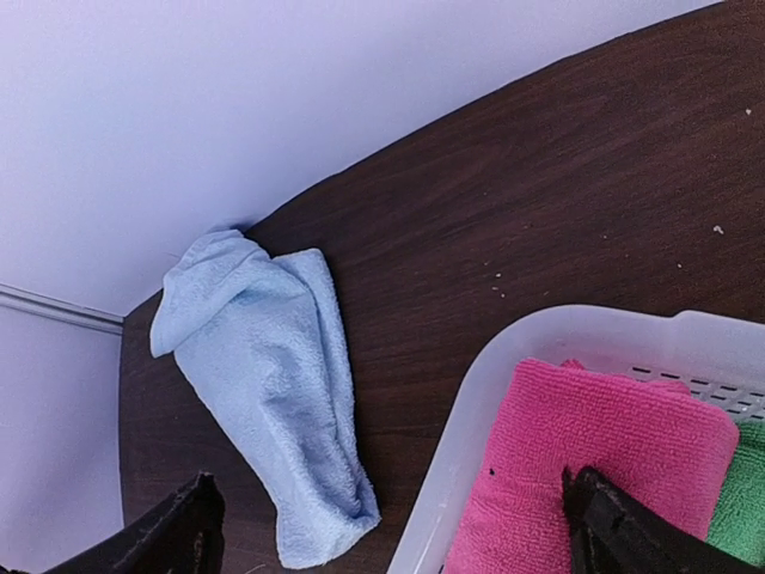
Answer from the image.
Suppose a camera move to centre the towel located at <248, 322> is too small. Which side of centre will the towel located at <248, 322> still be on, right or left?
Left.

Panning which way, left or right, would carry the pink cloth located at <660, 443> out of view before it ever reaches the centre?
Left.

